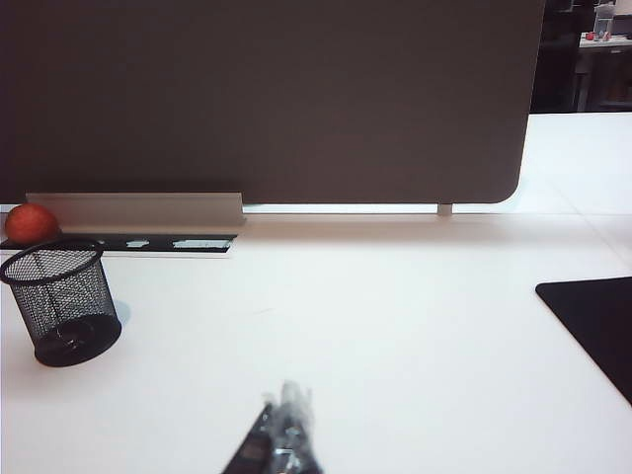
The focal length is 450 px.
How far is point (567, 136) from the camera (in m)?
1.096
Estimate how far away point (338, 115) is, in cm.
65.2
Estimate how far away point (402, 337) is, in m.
0.457
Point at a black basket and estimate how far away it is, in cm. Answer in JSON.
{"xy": [57, 281], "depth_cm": 40.9}
